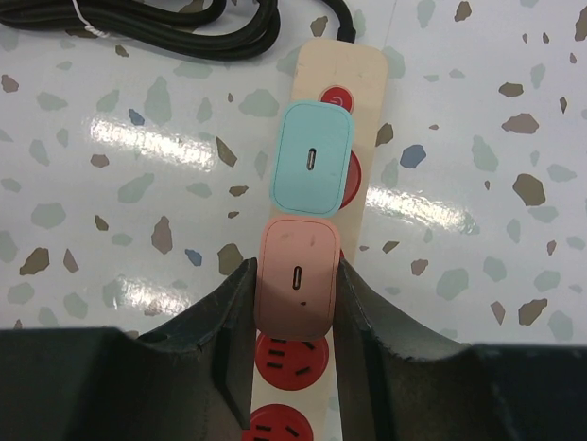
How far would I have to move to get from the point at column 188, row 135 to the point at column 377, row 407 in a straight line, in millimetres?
184 mm
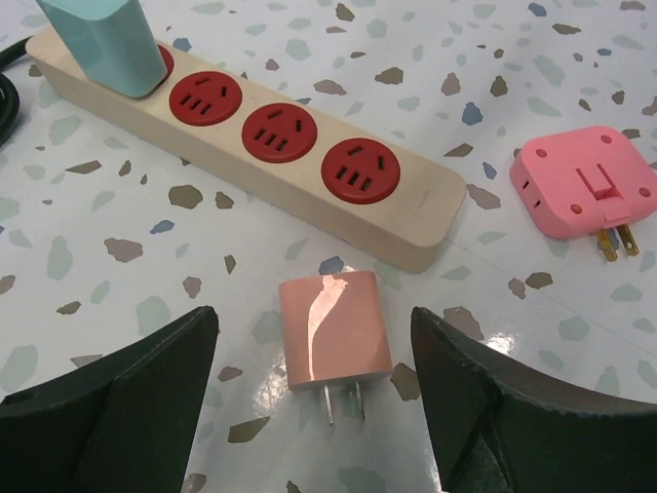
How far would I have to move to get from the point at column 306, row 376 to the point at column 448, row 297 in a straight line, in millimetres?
82 mm
